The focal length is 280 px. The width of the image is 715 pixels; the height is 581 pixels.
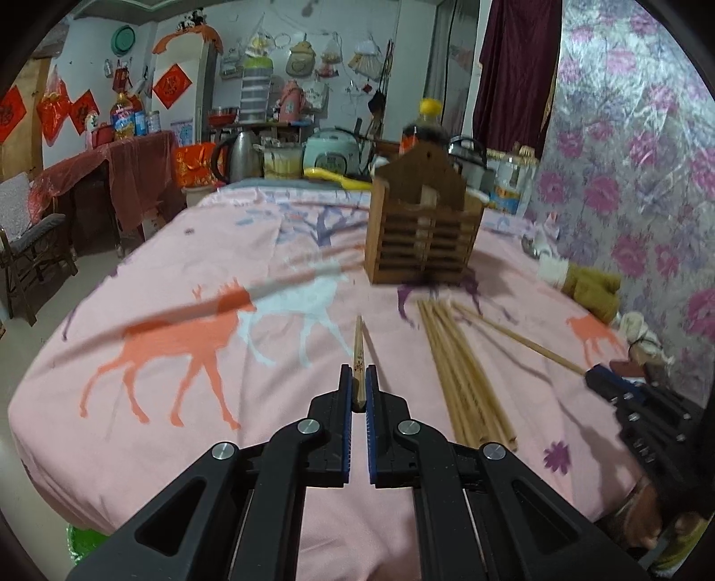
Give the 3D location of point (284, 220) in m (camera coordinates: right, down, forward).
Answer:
(-0.150, -0.168, 0.522)

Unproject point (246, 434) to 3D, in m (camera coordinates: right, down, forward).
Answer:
(-0.085, 0.099, 0.179)

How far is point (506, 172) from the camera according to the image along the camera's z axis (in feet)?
2.59

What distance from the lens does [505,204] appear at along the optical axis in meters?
0.80

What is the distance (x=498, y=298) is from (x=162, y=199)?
2204 mm

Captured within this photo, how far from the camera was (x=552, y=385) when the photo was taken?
0.25 m

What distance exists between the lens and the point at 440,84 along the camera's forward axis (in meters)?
1.75

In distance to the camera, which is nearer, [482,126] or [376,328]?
[376,328]

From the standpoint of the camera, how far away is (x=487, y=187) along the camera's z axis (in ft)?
3.07

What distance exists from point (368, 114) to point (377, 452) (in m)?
2.66

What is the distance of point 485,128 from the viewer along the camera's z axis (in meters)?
0.96

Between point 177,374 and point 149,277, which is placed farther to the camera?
point 149,277

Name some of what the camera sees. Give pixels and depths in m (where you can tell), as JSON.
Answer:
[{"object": "floral curtain", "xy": [648, 157]}, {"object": "slatted wooden utensil holder", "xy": [425, 237], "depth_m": 0.347}, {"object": "wooden chopstick", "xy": [359, 353]}, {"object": "pink tablecloth", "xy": [179, 277], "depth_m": 0.322}, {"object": "kettle", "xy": [237, 152], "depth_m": 0.860}, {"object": "rice cooker", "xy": [331, 152], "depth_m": 0.872}]

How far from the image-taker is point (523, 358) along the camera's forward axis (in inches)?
11.04

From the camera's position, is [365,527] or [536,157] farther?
[536,157]

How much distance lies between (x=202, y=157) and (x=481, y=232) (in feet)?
6.41

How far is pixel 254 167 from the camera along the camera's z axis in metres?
0.91

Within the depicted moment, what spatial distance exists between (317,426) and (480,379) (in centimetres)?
22.8
